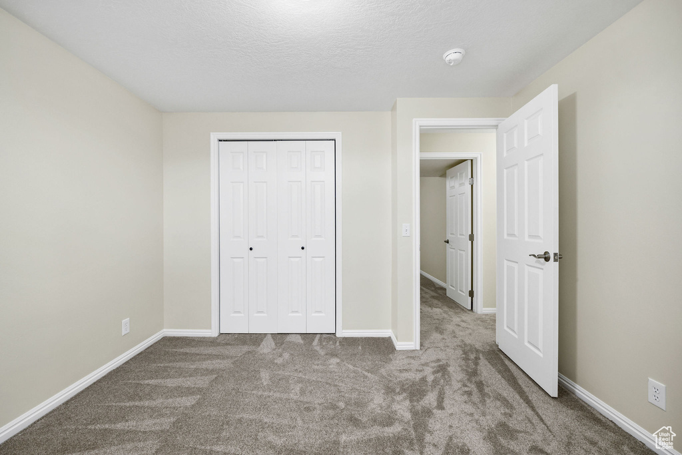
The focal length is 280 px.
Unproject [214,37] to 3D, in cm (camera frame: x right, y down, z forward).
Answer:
(-79, -118, 172)

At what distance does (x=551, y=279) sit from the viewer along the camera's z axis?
1.81 metres

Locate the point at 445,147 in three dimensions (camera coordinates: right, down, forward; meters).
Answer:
(1.41, -1.08, 3.74)

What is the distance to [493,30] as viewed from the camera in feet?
5.46

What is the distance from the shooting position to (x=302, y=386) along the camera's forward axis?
79.1 inches

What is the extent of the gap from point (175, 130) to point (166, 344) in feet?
7.17

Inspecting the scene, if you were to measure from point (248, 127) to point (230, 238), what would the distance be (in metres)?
1.20

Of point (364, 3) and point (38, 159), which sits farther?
point (38, 159)

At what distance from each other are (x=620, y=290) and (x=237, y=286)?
3105mm

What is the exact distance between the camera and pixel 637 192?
1.51 m

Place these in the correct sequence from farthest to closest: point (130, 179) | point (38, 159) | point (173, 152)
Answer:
point (173, 152) > point (130, 179) > point (38, 159)

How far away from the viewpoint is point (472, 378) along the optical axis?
2.11 metres

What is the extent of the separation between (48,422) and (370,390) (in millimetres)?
1990

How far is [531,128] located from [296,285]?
253 cm

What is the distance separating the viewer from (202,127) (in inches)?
115

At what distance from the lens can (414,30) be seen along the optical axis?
167cm

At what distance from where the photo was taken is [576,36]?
1.74 metres

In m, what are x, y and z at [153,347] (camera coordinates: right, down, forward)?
(-1.82, 1.16, 2.68)

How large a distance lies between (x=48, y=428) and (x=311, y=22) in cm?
280

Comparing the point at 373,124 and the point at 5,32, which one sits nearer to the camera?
the point at 5,32

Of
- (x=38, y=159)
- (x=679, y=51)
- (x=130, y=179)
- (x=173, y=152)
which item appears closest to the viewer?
(x=679, y=51)

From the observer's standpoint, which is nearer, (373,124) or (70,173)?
(70,173)

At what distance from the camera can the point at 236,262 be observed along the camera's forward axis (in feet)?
9.90
